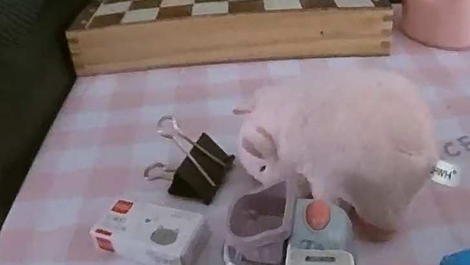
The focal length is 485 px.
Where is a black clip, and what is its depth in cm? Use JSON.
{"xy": [198, 161], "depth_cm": 28.2}
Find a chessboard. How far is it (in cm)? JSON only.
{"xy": [230, 15], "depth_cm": 38.5}
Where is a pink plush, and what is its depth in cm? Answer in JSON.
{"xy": [346, 144], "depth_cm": 22.1}
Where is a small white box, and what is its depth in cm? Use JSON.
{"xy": [150, 235], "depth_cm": 24.0}
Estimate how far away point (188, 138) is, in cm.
32.5
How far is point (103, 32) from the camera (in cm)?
39.6
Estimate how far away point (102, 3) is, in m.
0.446
